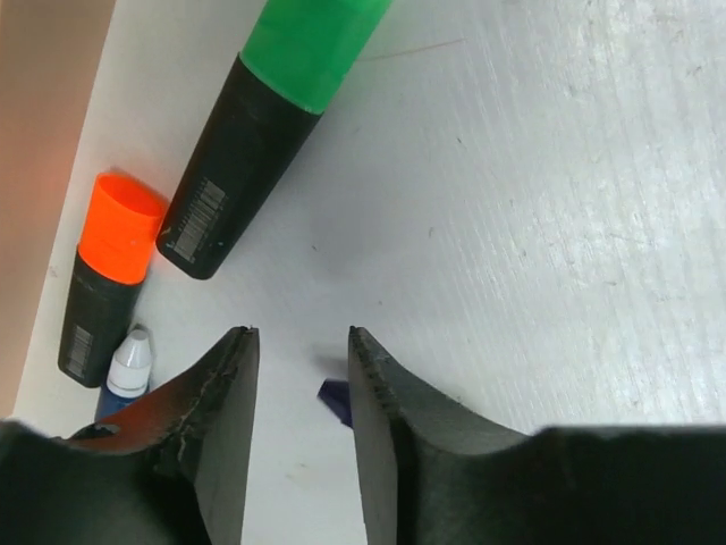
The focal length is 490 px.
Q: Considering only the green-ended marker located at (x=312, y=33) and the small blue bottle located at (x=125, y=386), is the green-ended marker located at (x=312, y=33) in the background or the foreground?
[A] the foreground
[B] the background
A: [A] the foreground
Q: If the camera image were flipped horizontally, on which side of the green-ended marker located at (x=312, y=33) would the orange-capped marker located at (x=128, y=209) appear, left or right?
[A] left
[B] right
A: [B] right
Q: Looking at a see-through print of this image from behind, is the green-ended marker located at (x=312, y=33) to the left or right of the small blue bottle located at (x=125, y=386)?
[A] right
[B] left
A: [B] left
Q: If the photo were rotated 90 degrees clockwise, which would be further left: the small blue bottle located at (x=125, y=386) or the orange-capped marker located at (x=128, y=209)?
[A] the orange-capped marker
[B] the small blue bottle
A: [B] the small blue bottle
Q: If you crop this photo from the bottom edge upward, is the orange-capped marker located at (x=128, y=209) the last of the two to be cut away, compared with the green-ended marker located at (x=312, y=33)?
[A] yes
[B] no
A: [B] no
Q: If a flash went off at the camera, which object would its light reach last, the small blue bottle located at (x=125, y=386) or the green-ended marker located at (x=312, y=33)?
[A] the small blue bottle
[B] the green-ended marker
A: [A] the small blue bottle
